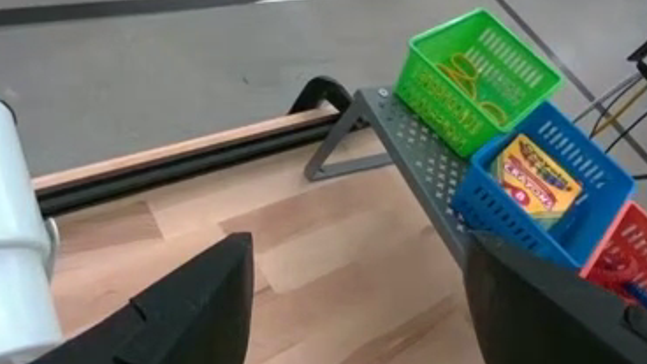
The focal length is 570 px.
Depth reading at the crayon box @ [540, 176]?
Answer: about 48.3 centimeters
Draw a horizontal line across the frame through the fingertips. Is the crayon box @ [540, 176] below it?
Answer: no
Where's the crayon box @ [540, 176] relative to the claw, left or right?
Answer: right
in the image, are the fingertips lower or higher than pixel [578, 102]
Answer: lower
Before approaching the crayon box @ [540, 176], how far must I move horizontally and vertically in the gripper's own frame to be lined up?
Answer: right by 18.2 centimeters, down by 12.8 centimeters
